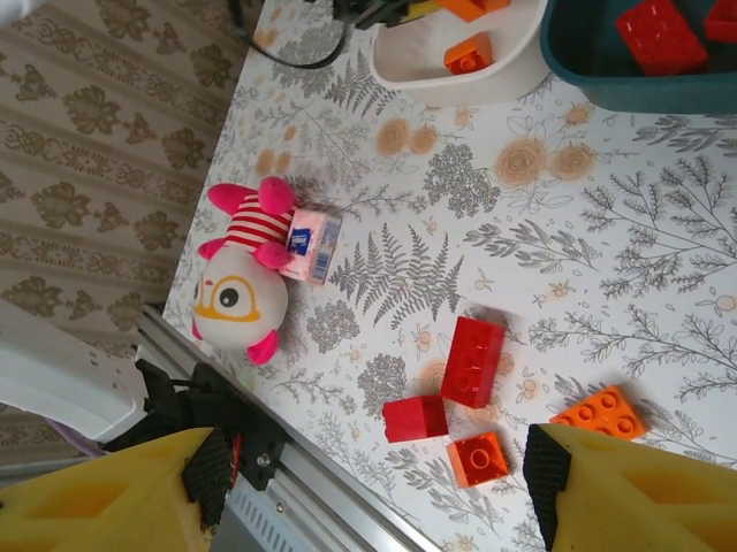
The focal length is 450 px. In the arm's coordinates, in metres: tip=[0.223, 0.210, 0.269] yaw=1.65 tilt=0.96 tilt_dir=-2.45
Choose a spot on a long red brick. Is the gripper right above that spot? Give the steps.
Long red brick: pixel (473, 360)
Where the gripper would land: (625, 420)
Error right in the picture ≈ -0.095 m
Error up in the picture ≈ 0.045 m
Picture right, in the arm's axes = (cos(yaw), sin(yaw)) = (cos(1.65), sin(1.65)) = (-0.079, 0.997)
Picture up, in the arm's axes = (-sin(yaw), cos(yaw)) = (-0.997, -0.079)
Move = error right · picture right + error up · picture up = -0.095 · (-0.079, 0.997) + 0.045 · (-0.997, -0.079) = (-0.037, -0.098) m
New position = tip + move = (0.223, 0.210) + (-0.037, -0.098) = (0.186, 0.112) m
Length of the move = √((-0.037)² + (-0.098)²) = 0.105 m
Lined up (within 0.02 m)? 0.105 ≥ 0.02, so no
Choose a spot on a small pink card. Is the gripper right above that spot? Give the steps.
Small pink card: pixel (313, 244)
Where the gripper would land: (625, 420)
Error right in the picture ≈ -0.259 m
Error up in the picture ≈ 0.177 m
Picture right, in the arm's axes = (cos(yaw), sin(yaw)) = (cos(1.65), sin(1.65)) = (-0.079, 0.997)
Picture up, in the arm's axes = (-sin(yaw), cos(yaw)) = (-0.997, -0.079)
Move = error right · picture right + error up · picture up = -0.259 · (-0.079, 0.997) + 0.177 · (-0.997, -0.079) = (-0.156, -0.272) m
New position = tip + move = (0.223, 0.210) + (-0.156, -0.272) = (0.067, -0.062) m
Length of the move = √((-0.156)² + (-0.272)²) = 0.314 m
Lined up (within 0.02 m)? 0.314 ≥ 0.02, so no
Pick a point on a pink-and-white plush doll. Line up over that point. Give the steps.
Pink-and-white plush doll: pixel (242, 288)
Where the gripper would land: (625, 420)
Error right in the picture ≈ -0.325 m
Error up in the picture ≈ 0.134 m
Picture right, in the arm's axes = (cos(yaw), sin(yaw)) = (cos(1.65), sin(1.65)) = (-0.079, 0.997)
Picture up, in the arm's axes = (-sin(yaw), cos(yaw)) = (-0.997, -0.079)
Move = error right · picture right + error up · picture up = -0.325 · (-0.079, 0.997) + 0.134 · (-0.997, -0.079) = (-0.108, -0.335) m
New position = tip + move = (0.223, 0.210) + (-0.108, -0.335) = (0.115, -0.125) m
Length of the move = √((-0.108)² + (-0.335)²) = 0.352 m
Lined up before moving (within 0.02 m)? 0.352 ≥ 0.02, so no
